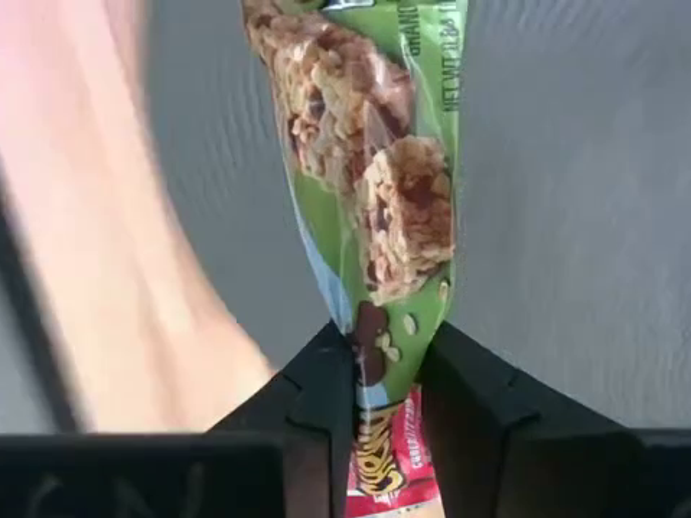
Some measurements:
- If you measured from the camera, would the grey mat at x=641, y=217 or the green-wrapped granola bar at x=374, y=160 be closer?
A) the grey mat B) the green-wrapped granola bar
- B
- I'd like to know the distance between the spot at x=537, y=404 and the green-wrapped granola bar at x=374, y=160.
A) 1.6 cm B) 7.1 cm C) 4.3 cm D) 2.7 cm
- C
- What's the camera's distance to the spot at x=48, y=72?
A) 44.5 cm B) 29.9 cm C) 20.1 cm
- C
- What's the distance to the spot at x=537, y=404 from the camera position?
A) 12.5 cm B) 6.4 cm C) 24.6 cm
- B
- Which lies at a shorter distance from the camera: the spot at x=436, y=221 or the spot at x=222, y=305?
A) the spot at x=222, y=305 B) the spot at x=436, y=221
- B
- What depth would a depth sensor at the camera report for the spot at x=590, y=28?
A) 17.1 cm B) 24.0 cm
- A
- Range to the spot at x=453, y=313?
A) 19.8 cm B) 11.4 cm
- A
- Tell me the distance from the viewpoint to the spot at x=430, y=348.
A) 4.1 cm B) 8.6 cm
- B
